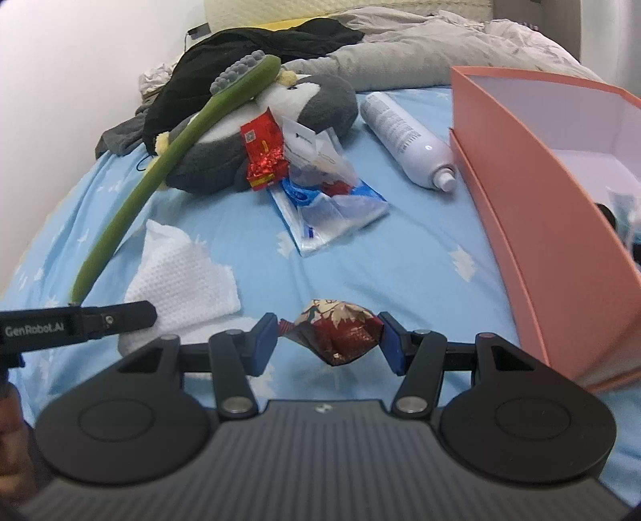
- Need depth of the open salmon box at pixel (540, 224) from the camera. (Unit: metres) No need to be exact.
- ~0.14 metres
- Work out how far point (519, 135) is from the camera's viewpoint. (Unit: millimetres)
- ~155 millimetres
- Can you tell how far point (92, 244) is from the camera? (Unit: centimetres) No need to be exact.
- ~39 centimetres
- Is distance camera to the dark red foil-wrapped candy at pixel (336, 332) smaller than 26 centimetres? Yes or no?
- yes
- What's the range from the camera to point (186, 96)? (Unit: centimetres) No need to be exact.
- ~53 centimetres
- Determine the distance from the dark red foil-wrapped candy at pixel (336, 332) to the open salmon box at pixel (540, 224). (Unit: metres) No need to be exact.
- ~0.13 metres
